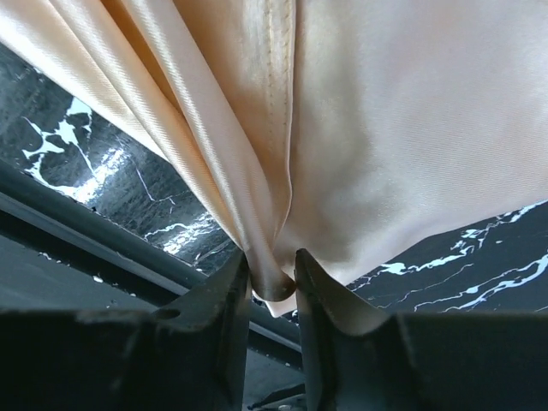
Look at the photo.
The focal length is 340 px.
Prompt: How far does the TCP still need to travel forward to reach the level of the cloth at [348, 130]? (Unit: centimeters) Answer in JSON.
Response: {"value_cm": 1.6}

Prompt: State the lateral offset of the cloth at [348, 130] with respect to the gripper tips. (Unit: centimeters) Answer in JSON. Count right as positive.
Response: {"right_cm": 2.7}

